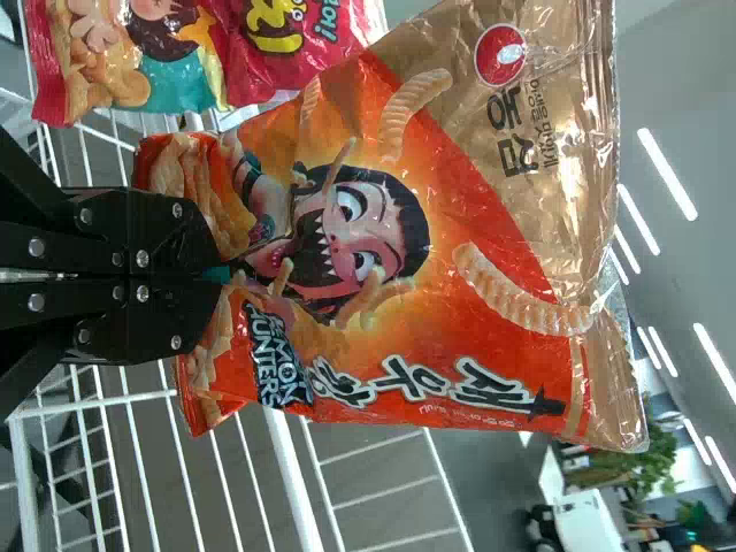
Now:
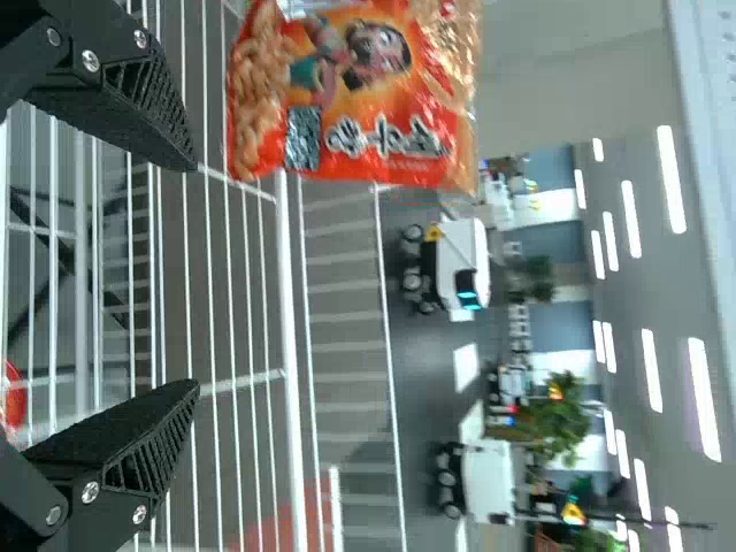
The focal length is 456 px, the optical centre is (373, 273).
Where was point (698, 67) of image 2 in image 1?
out of view
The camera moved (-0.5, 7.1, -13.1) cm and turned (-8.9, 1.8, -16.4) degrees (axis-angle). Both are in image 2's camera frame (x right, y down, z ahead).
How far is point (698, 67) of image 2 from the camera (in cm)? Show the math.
In image 1: out of view, so can't triangulate
Estimated depth ≈ 32.9 cm
